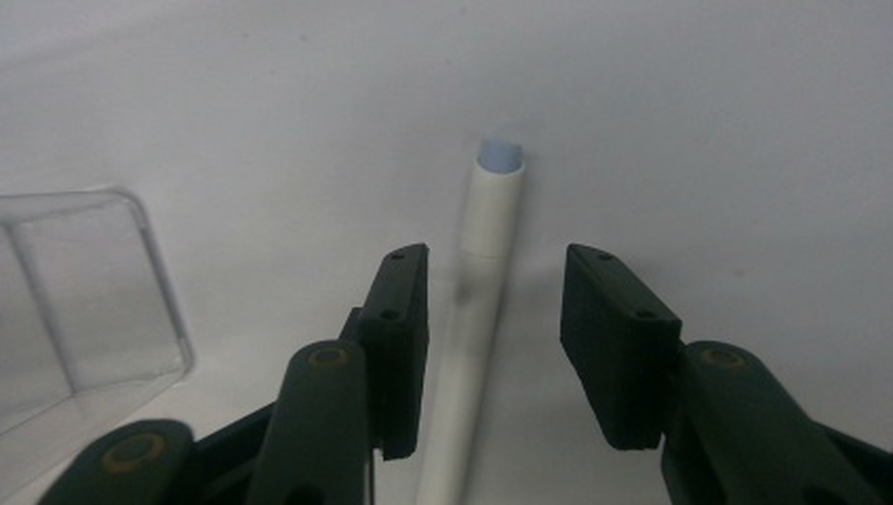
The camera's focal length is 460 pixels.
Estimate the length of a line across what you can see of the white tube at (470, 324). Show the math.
Real size ≈ 1.2 cm
Opposite edges: (449, 321), (493, 328)
Apparent size = √((493 − 449)² + (328 − 321)²) = 45 px
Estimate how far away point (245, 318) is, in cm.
13.9
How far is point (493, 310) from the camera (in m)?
0.123
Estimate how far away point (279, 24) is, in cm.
12.0
